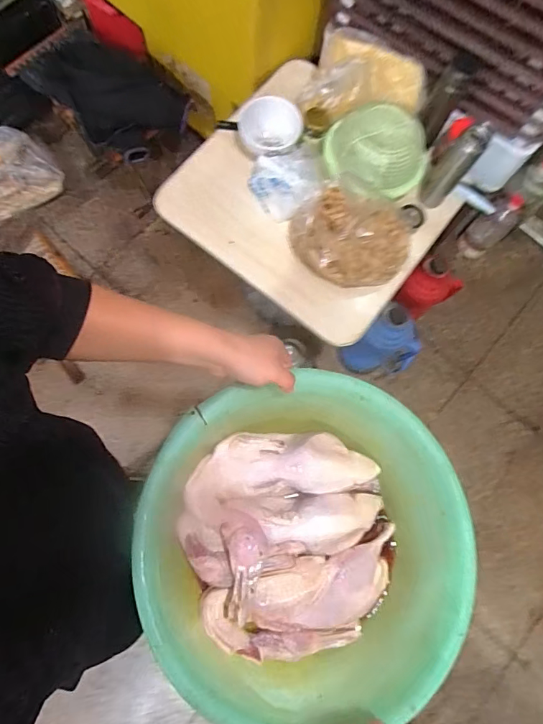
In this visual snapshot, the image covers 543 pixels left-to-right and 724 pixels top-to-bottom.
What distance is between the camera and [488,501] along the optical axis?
1450 millimetres

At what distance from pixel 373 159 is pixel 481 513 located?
114.3 cm

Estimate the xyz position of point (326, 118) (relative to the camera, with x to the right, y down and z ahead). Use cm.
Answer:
(13.2, -59.0, 105.7)

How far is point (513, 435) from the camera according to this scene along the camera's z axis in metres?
1.52

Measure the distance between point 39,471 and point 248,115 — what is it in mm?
1070

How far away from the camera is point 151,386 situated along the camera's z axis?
1467 mm

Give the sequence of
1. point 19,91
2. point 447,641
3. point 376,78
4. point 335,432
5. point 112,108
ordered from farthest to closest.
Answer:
1. point 19,91
2. point 112,108
3. point 376,78
4. point 335,432
5. point 447,641

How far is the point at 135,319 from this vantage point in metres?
0.45

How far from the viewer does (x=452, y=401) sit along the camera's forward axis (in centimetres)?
152.8

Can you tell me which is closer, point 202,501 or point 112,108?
point 202,501

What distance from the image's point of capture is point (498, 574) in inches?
55.41

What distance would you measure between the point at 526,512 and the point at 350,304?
995 millimetres

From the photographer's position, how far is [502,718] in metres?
1.28

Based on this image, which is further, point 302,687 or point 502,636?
point 502,636

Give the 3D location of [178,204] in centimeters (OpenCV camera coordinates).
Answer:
(-22.9, -38.7, 105.5)

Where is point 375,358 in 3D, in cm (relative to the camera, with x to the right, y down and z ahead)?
(30.8, -0.9, 130.4)

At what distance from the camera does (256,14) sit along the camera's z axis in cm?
116.8

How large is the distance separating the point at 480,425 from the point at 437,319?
1.308 ft

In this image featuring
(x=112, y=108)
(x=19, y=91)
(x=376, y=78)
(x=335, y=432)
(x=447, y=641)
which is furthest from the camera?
(x=19, y=91)

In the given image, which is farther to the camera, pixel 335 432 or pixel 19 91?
pixel 19 91

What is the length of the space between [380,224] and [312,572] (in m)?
0.76

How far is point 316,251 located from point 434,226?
13.90 inches

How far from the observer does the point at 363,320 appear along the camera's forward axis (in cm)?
102.2
